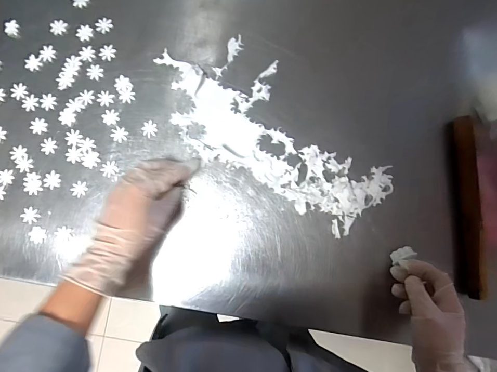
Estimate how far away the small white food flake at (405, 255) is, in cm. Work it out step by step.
Endpoints: (391, 263), (416, 252)
Real size ≈ 3.4 cm
Size in pixels = √((416 - 391)² + (263 - 252)²) = 27 px
Focal length ≈ 320 px
Distance from the camera = focal length × real size / size in pixels = 320 × 3.4 / 27 = 40.3 cm
